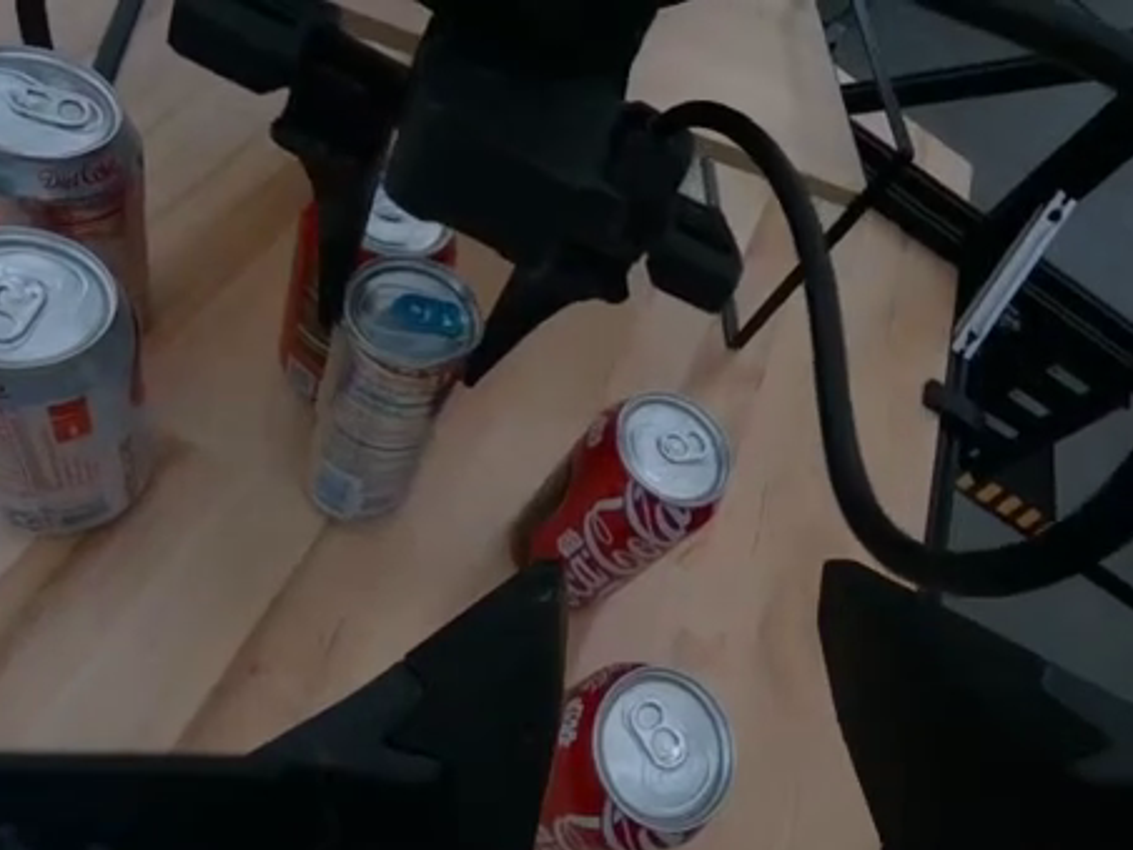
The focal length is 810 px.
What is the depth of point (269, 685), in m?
0.343
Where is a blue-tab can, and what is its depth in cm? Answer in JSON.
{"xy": [389, 377], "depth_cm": 28.9}
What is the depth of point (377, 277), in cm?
29.9
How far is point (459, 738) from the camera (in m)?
0.060
